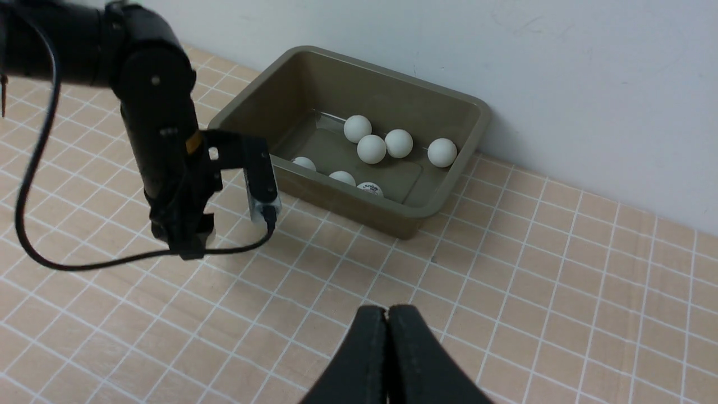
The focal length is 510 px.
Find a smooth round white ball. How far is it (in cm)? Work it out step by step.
Pixel: (372, 146)
Endpoints: (361, 159), (382, 139)
Apparent size = sqrt((382 - 361)**2 + (159 - 139)**2) = 29 px
Actual size ~ 3.9 cm
Depth = focal length * actual size / apparent size = 510 * 3.9 / 29 = 68.6 cm
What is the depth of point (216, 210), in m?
0.657
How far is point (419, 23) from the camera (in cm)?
64.3
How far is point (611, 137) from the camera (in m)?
0.624
